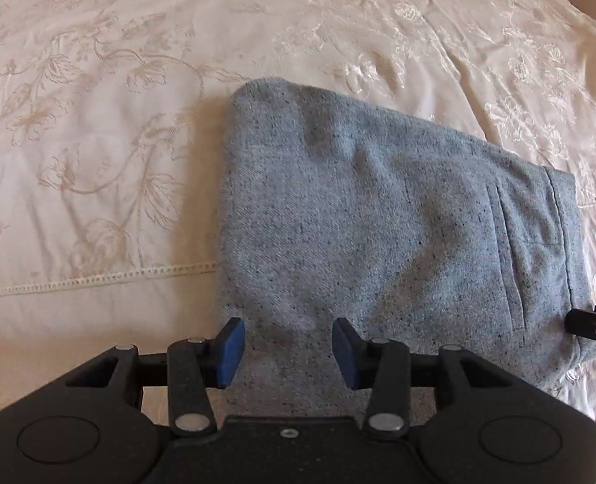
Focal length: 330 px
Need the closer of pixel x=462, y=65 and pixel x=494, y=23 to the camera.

pixel x=462, y=65

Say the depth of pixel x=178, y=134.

23.3 centimeters

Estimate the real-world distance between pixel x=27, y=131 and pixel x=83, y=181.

11.6 centimeters

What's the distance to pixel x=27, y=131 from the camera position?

22.8 centimeters

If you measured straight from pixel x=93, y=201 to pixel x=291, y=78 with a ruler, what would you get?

20.1 centimeters

